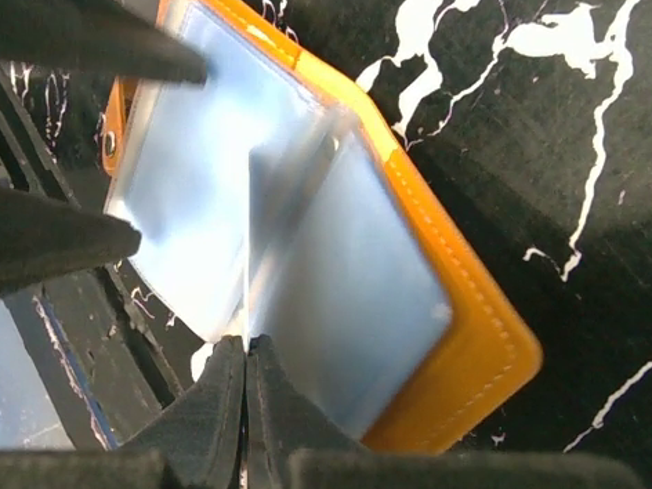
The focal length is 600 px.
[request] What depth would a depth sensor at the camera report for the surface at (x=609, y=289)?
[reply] 4.9 inches
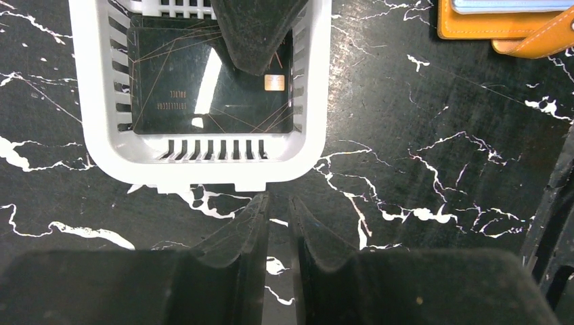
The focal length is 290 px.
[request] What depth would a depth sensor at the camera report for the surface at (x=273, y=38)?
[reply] 4.3 inches
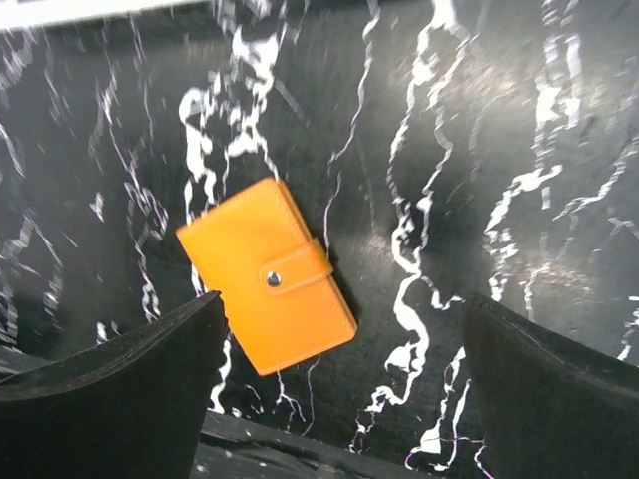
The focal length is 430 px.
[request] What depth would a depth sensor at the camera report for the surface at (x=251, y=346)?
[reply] 10.7 inches
